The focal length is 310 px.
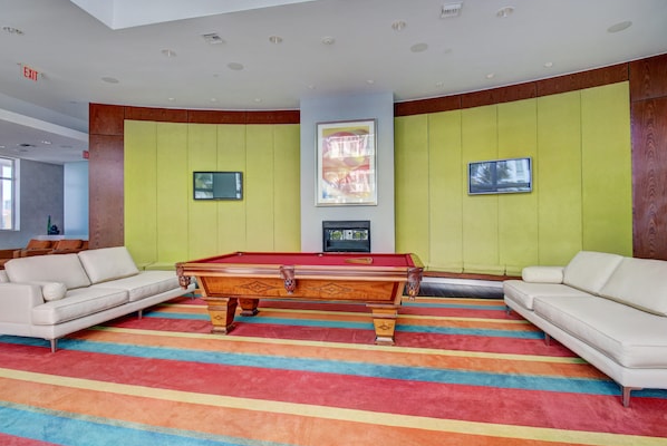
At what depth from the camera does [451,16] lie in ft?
11.5

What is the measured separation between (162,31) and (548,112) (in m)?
6.02

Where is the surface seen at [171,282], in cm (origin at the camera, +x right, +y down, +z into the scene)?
(-229, 84, 437)

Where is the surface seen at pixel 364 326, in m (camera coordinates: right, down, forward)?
(0.35, 1.18, 3.51)

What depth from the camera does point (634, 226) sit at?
4.55m

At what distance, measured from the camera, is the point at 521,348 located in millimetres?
2867

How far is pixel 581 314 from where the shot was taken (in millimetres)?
2466

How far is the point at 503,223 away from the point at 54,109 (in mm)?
9684

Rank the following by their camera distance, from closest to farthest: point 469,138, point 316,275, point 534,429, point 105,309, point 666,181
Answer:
point 534,429, point 316,275, point 105,309, point 666,181, point 469,138

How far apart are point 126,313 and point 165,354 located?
4.18ft

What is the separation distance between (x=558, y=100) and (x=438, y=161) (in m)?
2.12

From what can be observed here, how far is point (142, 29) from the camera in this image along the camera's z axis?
12.4 ft

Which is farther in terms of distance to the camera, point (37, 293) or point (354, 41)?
point (354, 41)

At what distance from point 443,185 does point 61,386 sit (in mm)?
5936

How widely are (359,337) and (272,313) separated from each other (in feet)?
4.43

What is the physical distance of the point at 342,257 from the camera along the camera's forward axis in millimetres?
3648

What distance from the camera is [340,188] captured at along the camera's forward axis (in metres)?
5.99

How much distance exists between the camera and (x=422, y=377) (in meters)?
2.37

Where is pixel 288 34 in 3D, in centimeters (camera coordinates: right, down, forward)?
(-57, -240, 388)

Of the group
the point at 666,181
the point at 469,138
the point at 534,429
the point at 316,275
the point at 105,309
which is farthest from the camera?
the point at 469,138

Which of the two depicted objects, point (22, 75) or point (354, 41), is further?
point (22, 75)

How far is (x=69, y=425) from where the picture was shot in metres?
1.89

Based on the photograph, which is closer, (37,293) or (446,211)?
(37,293)
